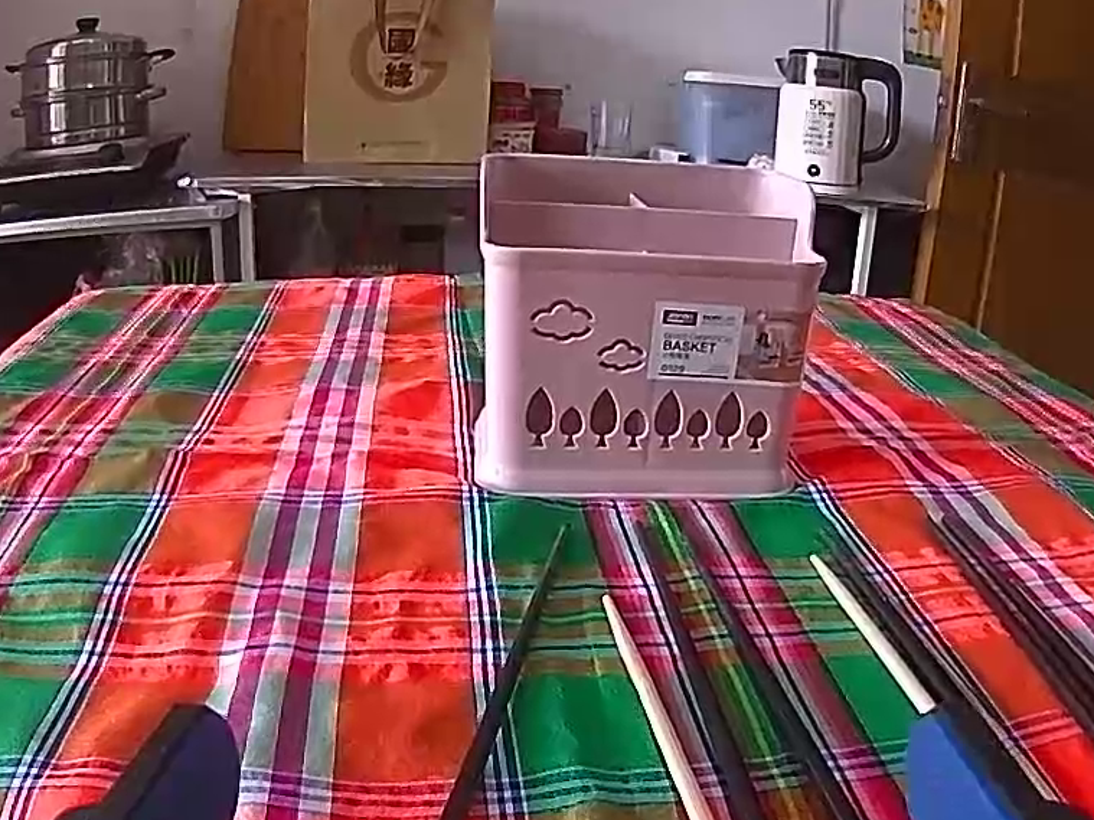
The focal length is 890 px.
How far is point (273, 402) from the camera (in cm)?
45.8
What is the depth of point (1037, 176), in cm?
143.8
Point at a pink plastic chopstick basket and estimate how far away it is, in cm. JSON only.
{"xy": [645, 297], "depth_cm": 35.9}
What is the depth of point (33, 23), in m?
1.360
